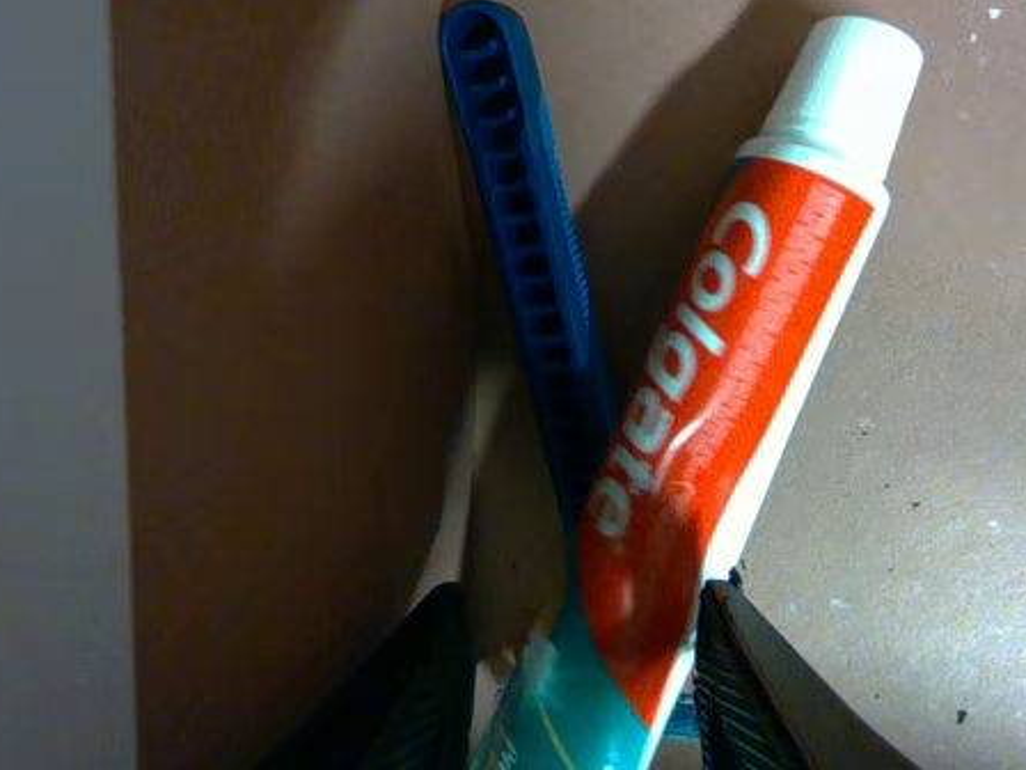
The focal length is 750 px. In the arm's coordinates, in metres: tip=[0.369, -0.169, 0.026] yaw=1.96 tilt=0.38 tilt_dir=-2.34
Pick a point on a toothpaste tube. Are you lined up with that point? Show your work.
Toothpaste tube: at (697, 445)
Going straight down, the gripper lands at: (583, 621)
Offset right in the picture ≈ 0.014 m
Offset up in the picture ≈ 0.023 m
Picture right, in the arm's axes = (cos(yaw), sin(yaw)) = (cos(1.96), sin(1.96)) = (-0.379, 0.925)
Picture up, in the arm's axes = (-sin(yaw), cos(yaw)) = (-0.925, -0.379)
Move = offset right * picture right + offset up * picture up = 0.014 * (-0.379, 0.925) + 0.023 * (-0.925, -0.379) = (-0.027, 0.004) m
Goal = tip + move = (0.369, -0.169) + (-0.027, 0.004) = (0.342, -0.165) m
Distance to move = sqrt((-0.027)^2 + 0.004^2) = 0.027 m
Lined up (within 0.02 m)? 0.027 >= 0.02, so no
